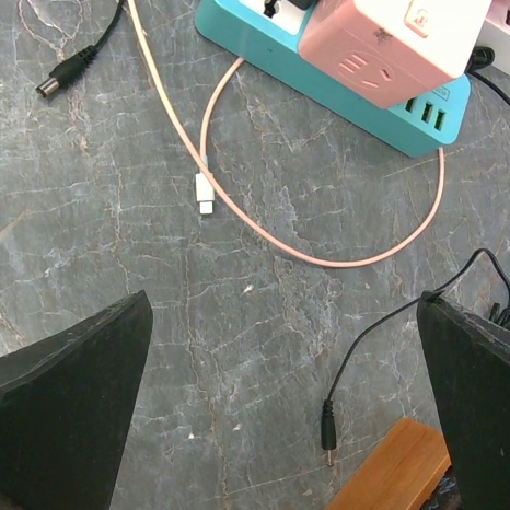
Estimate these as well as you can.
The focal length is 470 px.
Question: How far should the hand move laterally to line up with the black plug located at [327, 422] in millimetres?
Answer: Maybe 23 millimeters right.

Question: how far r the fingers from the teal power strip located at [415, 126]
In millimetres, please.
Answer: About 160 millimeters.

